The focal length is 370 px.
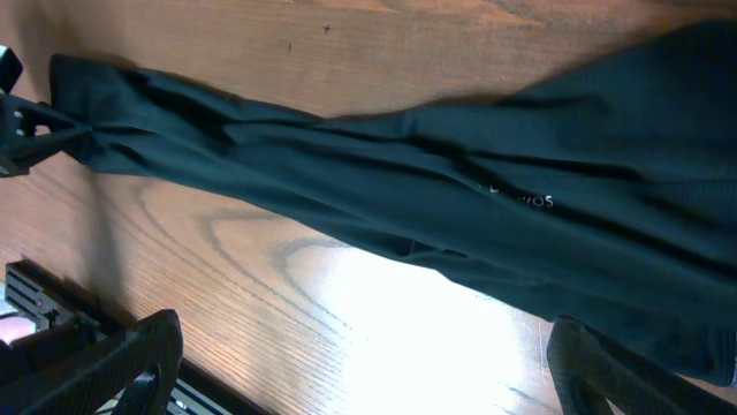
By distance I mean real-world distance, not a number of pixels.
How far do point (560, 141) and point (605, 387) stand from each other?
0.618 feet

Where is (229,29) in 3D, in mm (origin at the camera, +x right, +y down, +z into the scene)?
(-126, -163, 344)

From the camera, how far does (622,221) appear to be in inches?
8.38

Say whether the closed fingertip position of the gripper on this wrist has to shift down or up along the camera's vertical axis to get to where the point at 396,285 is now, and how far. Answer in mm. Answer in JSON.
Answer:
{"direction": "down", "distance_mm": 29}

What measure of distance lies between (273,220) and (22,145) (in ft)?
0.924

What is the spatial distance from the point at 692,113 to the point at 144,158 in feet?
1.484

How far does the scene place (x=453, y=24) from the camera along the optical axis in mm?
262

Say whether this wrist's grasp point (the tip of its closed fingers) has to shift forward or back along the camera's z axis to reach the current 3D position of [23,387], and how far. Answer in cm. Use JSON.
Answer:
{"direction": "back", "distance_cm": 3.2}

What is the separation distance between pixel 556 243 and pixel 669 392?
6.98 inches

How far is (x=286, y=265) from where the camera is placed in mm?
344

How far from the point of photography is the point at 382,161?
283mm

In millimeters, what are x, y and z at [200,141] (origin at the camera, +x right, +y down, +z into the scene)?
(-150, -59, 340)

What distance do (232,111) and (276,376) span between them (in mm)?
257

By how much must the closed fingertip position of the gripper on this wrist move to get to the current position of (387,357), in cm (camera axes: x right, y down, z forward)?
(1.9, 9.2, 21.5)

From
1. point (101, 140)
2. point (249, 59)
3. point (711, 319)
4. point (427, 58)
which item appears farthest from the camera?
point (101, 140)

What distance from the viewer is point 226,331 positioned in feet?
1.267

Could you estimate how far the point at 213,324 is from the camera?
1.288 ft

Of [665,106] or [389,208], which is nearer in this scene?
[665,106]

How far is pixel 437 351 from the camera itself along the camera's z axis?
0.291m

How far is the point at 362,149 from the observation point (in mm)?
286

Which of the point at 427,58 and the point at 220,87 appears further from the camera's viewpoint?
the point at 220,87

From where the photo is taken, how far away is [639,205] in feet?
0.688

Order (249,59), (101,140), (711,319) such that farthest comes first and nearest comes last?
(101,140) → (249,59) → (711,319)

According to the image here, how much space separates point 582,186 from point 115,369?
0.237 metres

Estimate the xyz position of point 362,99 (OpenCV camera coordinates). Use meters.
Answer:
(-0.002, -0.084, 0.296)

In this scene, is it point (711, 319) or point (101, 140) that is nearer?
point (711, 319)

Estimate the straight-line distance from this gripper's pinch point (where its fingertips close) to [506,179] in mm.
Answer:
183
